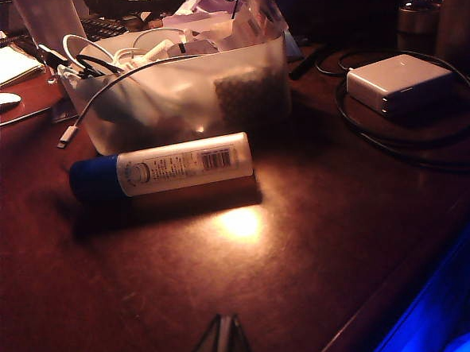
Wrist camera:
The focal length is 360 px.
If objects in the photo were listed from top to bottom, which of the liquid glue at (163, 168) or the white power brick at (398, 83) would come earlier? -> The white power brick.
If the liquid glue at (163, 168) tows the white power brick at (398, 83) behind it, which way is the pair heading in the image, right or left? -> Left.
